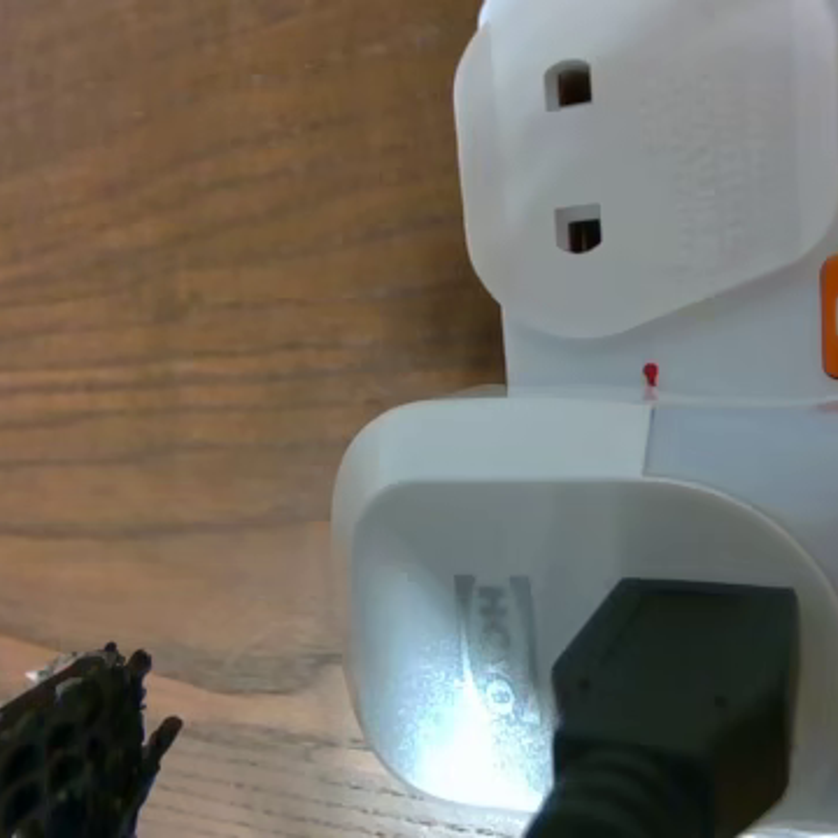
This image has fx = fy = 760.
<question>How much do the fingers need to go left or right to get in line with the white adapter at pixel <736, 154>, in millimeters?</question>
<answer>31 right</answer>
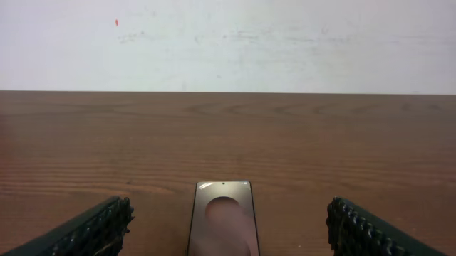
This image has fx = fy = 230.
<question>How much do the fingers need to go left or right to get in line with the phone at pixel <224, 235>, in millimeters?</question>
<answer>6 left</answer>
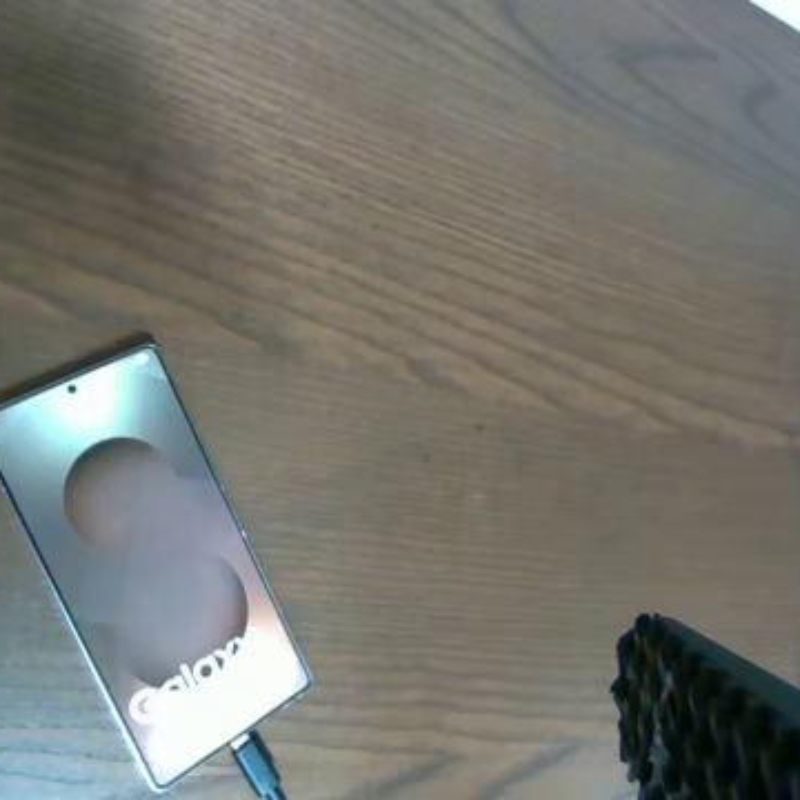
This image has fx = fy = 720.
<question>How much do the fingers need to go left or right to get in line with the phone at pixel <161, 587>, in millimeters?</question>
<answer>55 left</answer>
